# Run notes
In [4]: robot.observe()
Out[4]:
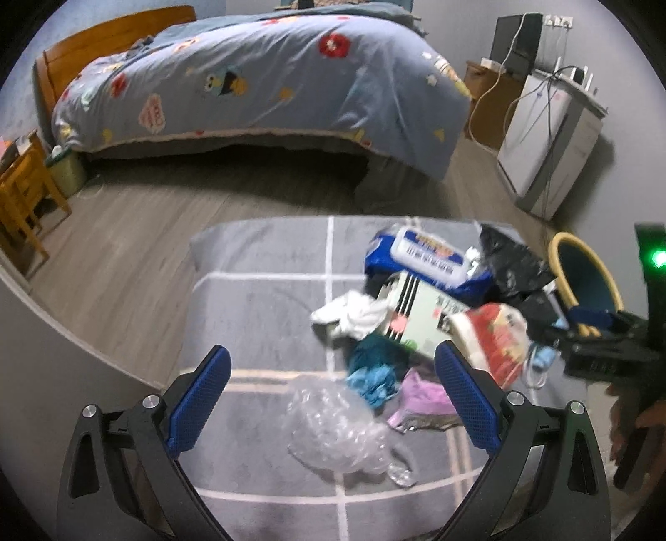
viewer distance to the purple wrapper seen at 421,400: 206 mm.
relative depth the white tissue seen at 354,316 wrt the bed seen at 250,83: -288 mm.
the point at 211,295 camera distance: 274 mm.
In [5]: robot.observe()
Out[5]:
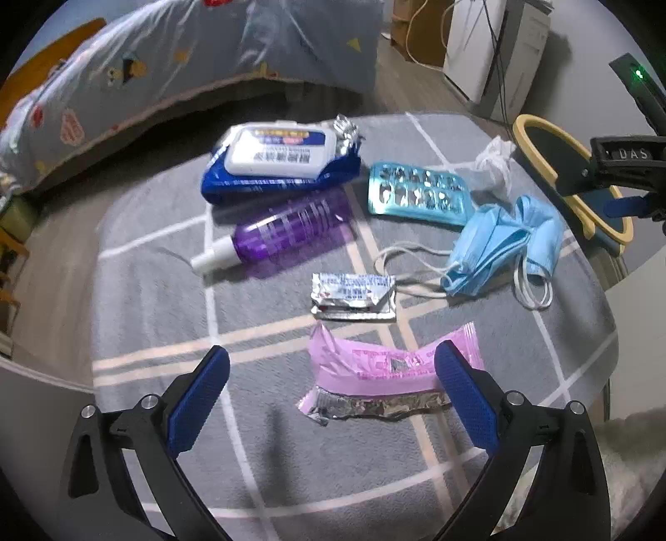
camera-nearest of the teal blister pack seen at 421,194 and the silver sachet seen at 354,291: The silver sachet.
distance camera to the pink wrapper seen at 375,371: 134 mm.
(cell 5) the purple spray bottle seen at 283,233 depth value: 175 mm.
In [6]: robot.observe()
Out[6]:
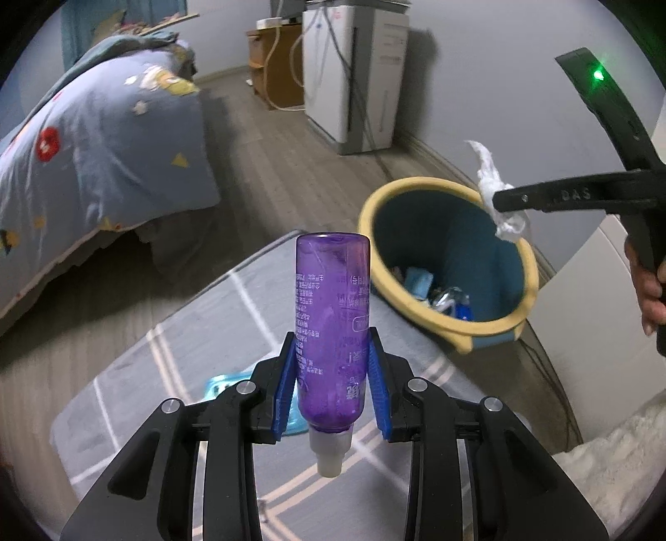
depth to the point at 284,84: 1067 mm.
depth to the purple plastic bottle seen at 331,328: 97 mm.
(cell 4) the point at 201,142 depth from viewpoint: 702 mm.
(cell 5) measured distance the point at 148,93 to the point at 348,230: 682 mm.
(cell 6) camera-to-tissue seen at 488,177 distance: 193 mm.
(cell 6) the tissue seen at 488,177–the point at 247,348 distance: 291 mm.
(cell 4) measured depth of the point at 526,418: 53 mm.
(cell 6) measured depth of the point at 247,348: 248 mm.
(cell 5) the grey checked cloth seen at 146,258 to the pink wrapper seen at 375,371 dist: 219 mm.
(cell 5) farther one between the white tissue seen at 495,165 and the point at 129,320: The white tissue seen at 495,165.
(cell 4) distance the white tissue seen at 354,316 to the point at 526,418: 182 mm.
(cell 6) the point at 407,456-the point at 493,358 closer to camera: The point at 407,456.
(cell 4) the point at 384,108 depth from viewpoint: 487 mm.
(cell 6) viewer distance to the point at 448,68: 543 mm.
